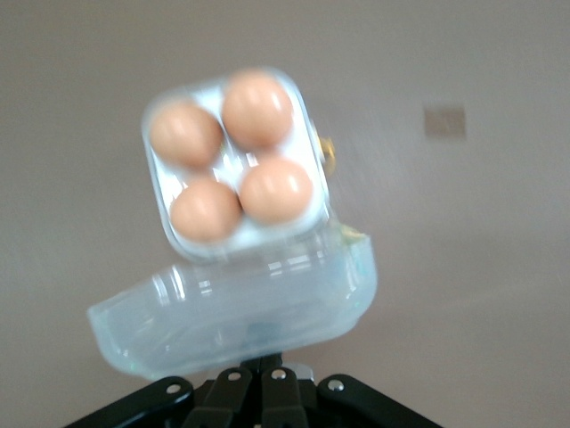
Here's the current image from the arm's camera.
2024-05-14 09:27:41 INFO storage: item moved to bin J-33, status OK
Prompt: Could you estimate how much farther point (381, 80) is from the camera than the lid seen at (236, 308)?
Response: That's about 6.0 cm.

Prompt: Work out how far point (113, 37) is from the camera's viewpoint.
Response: Somewhere near 25.1 cm.

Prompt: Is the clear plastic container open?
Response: Yes, it's open.

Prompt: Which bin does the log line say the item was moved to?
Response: The item was moved to bin J-33.

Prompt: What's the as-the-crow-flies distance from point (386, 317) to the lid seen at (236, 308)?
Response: Around 10.5 cm, point to point.

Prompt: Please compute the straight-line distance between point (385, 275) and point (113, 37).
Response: I get 25.9 cm.

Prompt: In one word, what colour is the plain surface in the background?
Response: Grey

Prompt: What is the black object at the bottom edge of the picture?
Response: It is the robot's gripper.

